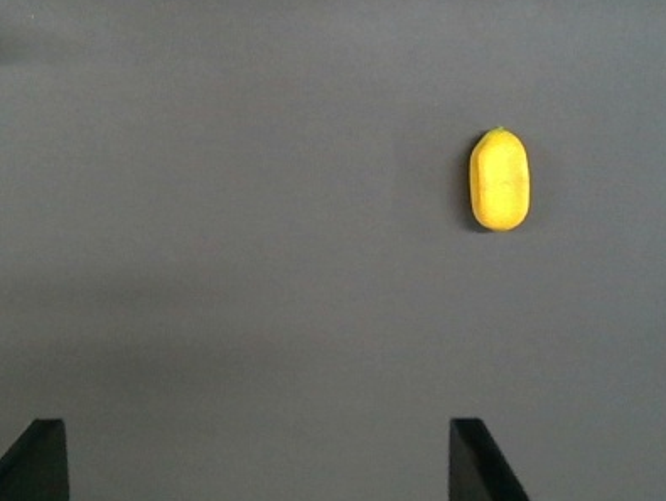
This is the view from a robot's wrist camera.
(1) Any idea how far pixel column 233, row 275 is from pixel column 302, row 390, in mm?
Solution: 130
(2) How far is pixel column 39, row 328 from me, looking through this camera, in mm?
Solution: 599
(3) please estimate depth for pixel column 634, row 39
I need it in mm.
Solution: 572
